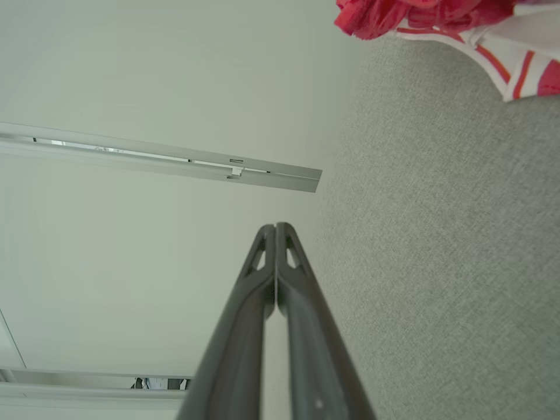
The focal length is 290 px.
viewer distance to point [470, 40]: 174mm
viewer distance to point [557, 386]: 121mm
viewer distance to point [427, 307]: 192mm
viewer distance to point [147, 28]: 598mm
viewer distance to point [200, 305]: 1061mm
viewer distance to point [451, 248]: 179mm
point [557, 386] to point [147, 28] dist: 778mm
